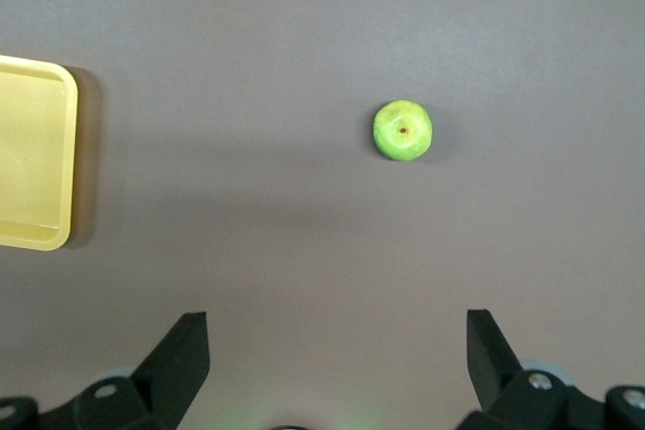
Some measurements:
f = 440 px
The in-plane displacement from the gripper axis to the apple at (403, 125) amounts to 0.060 metres to the right and 0.055 metres up.
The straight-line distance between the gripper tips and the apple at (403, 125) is 0.408 metres.
